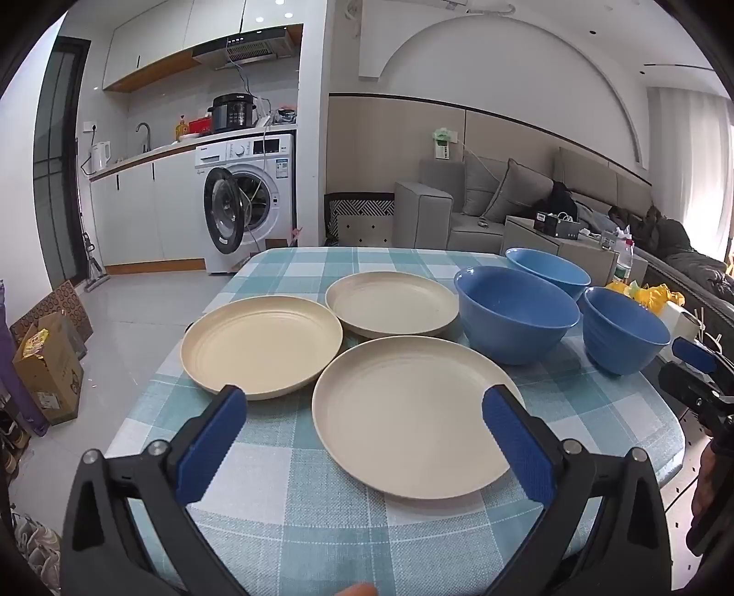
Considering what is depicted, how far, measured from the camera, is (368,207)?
2.055m

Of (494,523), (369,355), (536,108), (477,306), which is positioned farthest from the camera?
(536,108)

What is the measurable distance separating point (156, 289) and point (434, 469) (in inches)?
75.03

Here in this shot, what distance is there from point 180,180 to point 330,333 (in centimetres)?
178.0

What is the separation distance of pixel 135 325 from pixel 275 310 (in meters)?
1.294

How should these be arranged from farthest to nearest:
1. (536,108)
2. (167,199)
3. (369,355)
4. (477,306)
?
(536,108) → (167,199) → (369,355) → (477,306)

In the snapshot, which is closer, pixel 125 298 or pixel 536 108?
pixel 125 298

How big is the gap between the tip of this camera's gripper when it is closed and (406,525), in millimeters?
130

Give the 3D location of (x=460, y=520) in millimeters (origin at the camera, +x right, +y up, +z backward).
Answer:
(71, -160, -155)

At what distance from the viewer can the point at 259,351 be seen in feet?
1.051

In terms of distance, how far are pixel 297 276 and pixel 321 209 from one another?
1288 millimetres

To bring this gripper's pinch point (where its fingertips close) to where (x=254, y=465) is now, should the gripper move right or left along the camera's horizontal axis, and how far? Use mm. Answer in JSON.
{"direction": "left", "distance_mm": 92}

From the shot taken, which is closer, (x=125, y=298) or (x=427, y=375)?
(x=427, y=375)

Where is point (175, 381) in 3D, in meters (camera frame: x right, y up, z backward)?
(-0.220, -0.090, -0.265)

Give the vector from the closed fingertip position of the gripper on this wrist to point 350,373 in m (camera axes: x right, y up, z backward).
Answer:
(-0.015, -0.036, -0.154)

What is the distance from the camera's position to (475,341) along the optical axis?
0.311 m

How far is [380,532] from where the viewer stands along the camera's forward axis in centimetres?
15.1

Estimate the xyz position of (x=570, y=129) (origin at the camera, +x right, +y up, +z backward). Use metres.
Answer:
(1.920, 1.636, -1.710)

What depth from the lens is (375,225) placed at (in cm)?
213.6

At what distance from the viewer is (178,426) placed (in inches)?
8.35

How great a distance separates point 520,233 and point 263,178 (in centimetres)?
135.2

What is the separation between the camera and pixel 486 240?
1.411 meters

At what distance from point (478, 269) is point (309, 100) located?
1.453m

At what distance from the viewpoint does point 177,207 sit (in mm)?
1491

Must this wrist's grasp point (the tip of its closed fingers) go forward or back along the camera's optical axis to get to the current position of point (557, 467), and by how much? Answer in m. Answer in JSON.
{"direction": "back", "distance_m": 0.076}

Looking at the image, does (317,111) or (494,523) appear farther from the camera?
(317,111)

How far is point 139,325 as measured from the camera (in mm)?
1103
